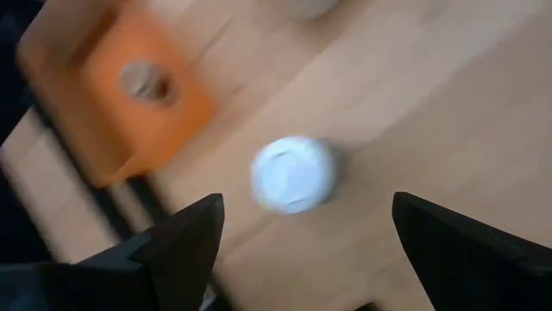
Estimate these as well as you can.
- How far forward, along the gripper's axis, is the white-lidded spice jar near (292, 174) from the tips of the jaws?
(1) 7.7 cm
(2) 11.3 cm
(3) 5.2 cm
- (3) 5.2 cm
